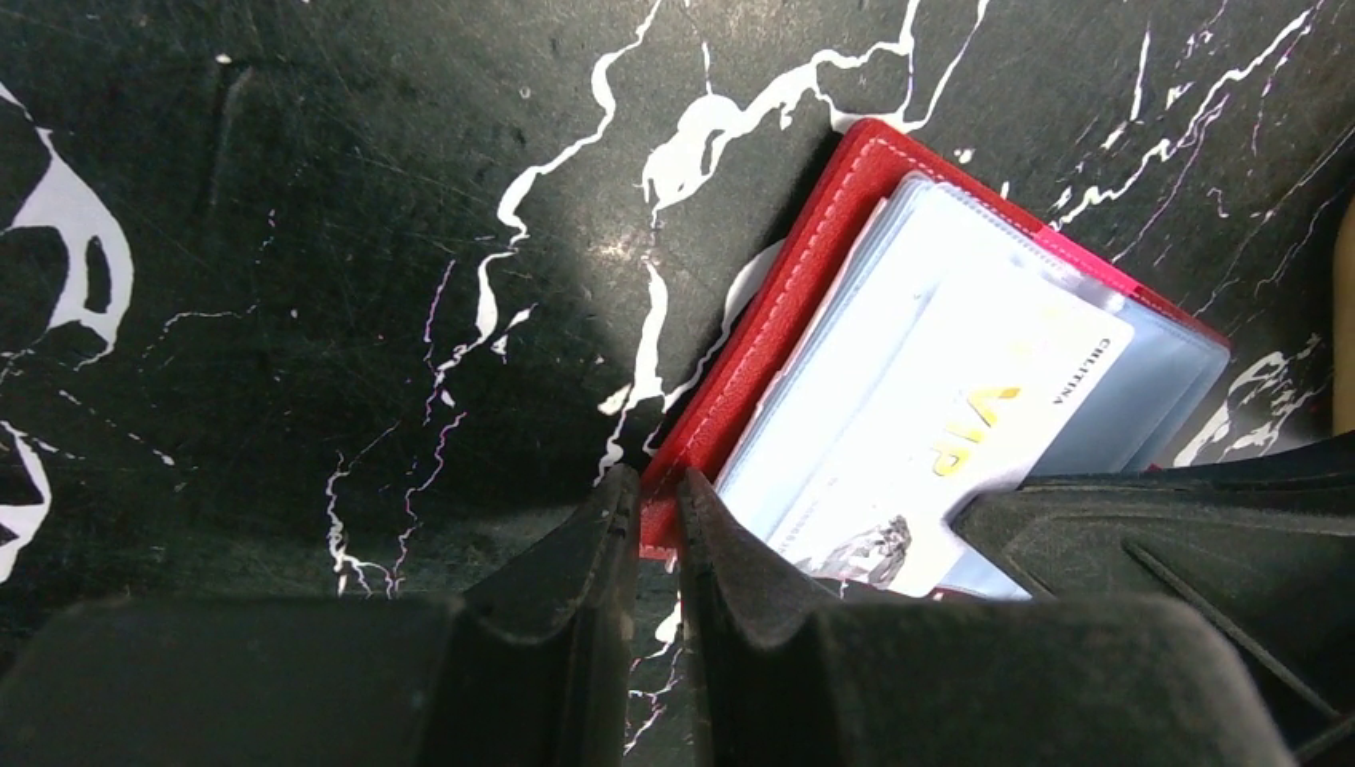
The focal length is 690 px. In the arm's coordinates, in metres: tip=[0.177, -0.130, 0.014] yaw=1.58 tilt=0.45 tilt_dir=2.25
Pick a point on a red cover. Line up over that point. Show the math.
Red cover: at (878, 155)
Going straight down, the gripper lands at: (653, 472)
Gap right in the image ≈ 0.042 m
Gap up in the image ≈ 0.065 m
Image right, in the arm's axes = (cos(yaw), sin(yaw)) = (cos(1.58), sin(1.58)) = (-0.009, 1.000)
Image up, in the arm's axes = (-sin(yaw), cos(yaw)) = (-1.000, -0.009)
Move = gap right · image right + gap up · image up = 0.042 · (-0.009, 1.000) + 0.065 · (-1.000, -0.009) = (-0.065, 0.041) m
Target = tip + move = (0.177, -0.130) + (-0.065, 0.041) = (0.112, -0.089) m
Length of the move = √((-0.065)² + 0.041²) = 0.077 m
Lined up before the move (within 0.02 m)? 0.077 ≥ 0.02, so no
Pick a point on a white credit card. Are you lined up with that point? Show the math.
White credit card: at (1009, 350)
Going straight down, the gripper lands at: (653, 472)
Gap right in the image ≈ 0.076 m
Gap up in the image ≈ 0.022 m
Image right, in the arm's axes = (cos(yaw), sin(yaw)) = (cos(1.58), sin(1.58)) = (-0.009, 1.000)
Image up, in the arm's axes = (-sin(yaw), cos(yaw)) = (-1.000, -0.009)
Move = gap right · image right + gap up · image up = 0.076 · (-0.009, 1.000) + 0.022 · (-1.000, -0.009) = (-0.023, 0.076) m
Target = tip + move = (0.177, -0.130) + (-0.023, 0.076) = (0.154, -0.054) m
Length of the move = √((-0.023)² + 0.076²) = 0.079 m
Lined up (within 0.02 m)? 0.079 ≥ 0.02, so no
